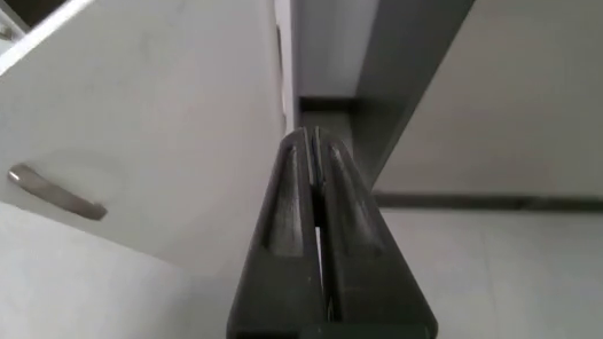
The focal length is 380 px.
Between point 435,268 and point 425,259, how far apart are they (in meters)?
0.032

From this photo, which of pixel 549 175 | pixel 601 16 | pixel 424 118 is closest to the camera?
pixel 601 16

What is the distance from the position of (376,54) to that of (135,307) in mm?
874

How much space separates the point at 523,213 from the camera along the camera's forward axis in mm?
1043

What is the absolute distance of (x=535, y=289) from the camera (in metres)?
0.999

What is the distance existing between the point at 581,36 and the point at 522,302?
80.9 centimetres

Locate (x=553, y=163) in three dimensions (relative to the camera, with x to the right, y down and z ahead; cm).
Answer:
(45.8, -1.2, 70.7)

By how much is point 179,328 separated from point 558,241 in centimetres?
103.0

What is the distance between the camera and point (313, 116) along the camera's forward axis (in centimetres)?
117.8

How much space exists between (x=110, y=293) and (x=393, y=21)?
0.961 metres

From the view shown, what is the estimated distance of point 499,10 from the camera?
14.37 inches

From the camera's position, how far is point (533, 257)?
102.0cm

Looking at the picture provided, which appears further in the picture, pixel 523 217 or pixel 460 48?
pixel 523 217

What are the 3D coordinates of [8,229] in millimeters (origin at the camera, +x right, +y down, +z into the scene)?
(-838, 172, 1037)

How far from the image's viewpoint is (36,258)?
101.8 centimetres

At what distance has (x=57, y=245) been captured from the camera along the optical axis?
3.367ft

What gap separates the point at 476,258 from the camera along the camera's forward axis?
3.338 ft

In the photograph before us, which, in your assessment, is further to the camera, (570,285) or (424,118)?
(570,285)

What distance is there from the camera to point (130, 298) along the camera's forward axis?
995 mm

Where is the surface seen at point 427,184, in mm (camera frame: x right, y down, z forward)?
(263, 32, 809)

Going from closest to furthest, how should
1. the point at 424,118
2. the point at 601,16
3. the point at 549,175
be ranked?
the point at 601,16 < the point at 424,118 < the point at 549,175

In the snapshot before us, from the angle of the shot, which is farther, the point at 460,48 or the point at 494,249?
the point at 494,249

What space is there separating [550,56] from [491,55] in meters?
0.067
